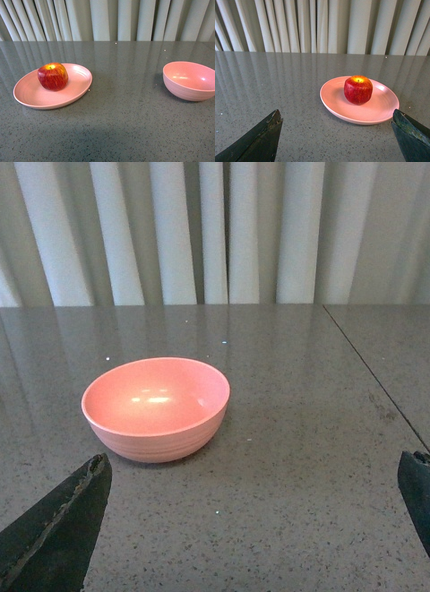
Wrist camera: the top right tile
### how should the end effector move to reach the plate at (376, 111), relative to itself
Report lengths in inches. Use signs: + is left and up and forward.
-4.9, -6.1, +6.7

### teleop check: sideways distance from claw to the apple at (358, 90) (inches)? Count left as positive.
-2.9

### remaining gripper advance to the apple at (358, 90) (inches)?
7.2

